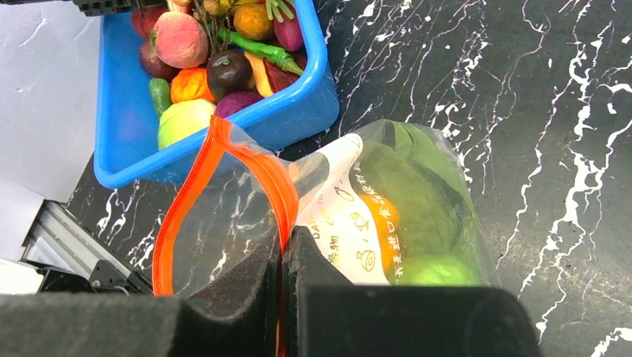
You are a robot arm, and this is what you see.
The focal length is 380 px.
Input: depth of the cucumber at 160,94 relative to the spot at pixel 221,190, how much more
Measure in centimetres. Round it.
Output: About 31 centimeters further away.
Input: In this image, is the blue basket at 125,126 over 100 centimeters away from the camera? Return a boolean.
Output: false
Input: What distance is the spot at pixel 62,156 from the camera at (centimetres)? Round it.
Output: 68 centimeters or so.
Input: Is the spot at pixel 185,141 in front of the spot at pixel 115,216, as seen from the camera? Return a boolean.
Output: true
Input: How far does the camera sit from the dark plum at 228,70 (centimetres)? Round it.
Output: Looks like 45 centimeters.
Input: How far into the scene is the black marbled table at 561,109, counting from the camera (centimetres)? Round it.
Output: 35 centimeters.
